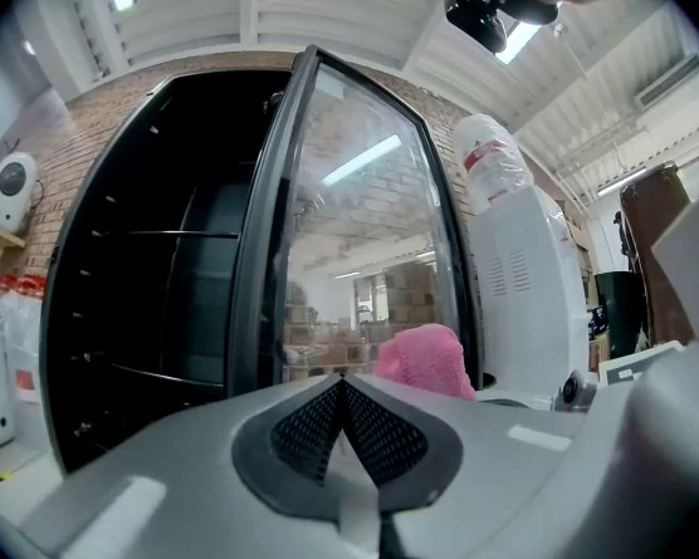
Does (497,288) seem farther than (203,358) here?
Yes

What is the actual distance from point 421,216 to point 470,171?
1.806ft

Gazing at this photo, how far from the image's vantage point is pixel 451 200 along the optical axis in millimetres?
361

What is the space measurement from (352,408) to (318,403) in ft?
0.07

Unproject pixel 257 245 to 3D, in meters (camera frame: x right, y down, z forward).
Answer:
(-0.062, -0.023, 0.119)

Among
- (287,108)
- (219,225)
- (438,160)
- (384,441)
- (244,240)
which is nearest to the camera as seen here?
(384,441)

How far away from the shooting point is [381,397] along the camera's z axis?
76mm

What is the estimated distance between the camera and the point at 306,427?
0.225 feet

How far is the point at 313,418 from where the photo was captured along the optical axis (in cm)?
7.4

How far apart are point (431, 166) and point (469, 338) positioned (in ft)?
1.25

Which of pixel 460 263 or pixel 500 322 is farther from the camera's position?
pixel 500 322

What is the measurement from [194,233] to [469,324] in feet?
1.53

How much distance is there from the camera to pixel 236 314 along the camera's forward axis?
104 mm

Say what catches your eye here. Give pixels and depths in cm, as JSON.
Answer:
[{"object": "bottle", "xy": [489, 161], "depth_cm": 54.2}]

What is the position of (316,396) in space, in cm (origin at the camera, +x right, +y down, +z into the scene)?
(-1.5, 5.4, 7.9)

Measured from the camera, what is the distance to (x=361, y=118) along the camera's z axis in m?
0.31

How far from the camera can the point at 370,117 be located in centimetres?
33.2

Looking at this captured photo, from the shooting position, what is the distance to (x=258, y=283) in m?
0.12
